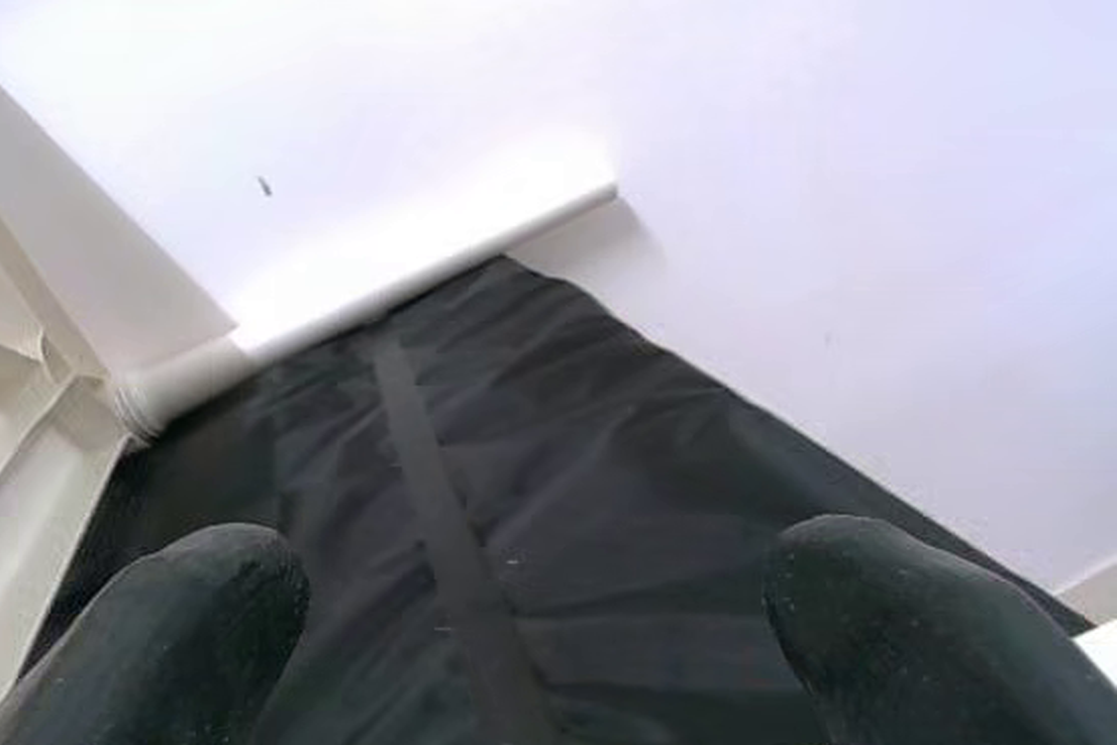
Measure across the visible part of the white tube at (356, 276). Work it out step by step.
True span ≈ 34.9 cm
Edge pixels: (115, 401), (596, 153)
Apparent span = √((596 − 115)² + (401 − 153)²) = 541 px
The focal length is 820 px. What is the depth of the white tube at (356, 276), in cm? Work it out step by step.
Distance from the camera = focal length × true span / apparent span = 820 × 34.9 / 541 = 52.9 cm
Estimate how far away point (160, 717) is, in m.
0.07
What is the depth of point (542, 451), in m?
0.32
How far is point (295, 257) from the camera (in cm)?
53.2
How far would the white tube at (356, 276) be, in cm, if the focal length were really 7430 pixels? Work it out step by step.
Distance from the camera = focal length × true span / apparent span = 7430 × 34.9 / 541 = 479.3 cm
